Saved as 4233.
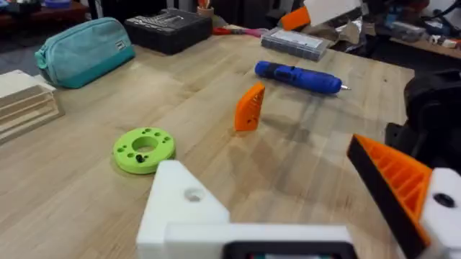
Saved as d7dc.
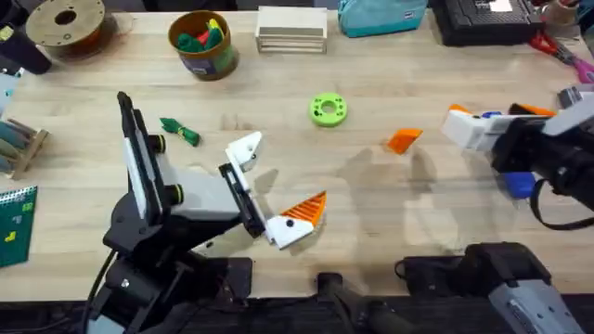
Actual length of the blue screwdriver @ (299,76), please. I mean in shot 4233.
It's about 0.236 metres long.
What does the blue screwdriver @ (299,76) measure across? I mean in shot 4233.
I'd estimate 0.044 metres.
